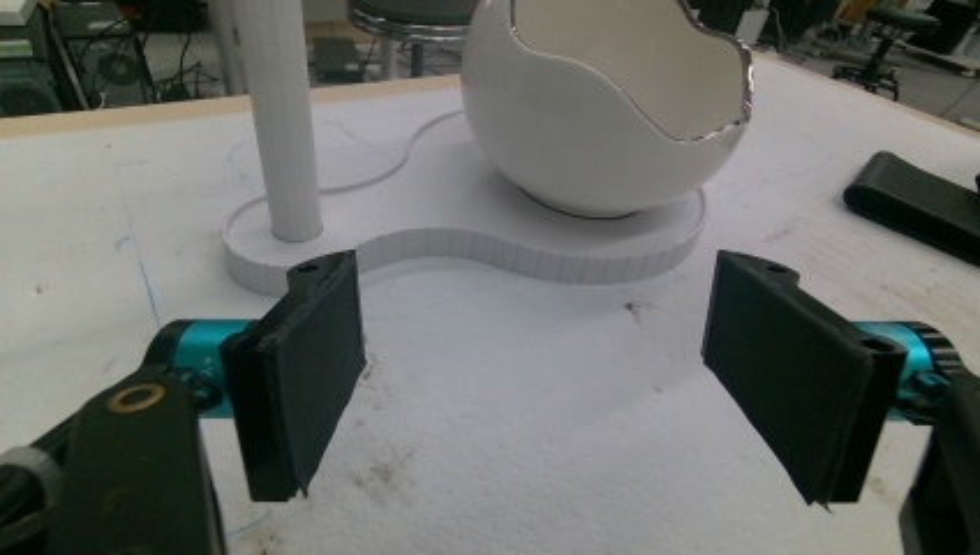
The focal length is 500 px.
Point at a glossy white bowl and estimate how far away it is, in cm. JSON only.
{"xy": [602, 98], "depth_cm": 18.1}
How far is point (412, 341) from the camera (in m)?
0.189
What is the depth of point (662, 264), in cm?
23.9
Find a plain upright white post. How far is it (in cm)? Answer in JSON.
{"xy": [278, 116], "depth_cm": 17.5}
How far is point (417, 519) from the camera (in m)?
0.139
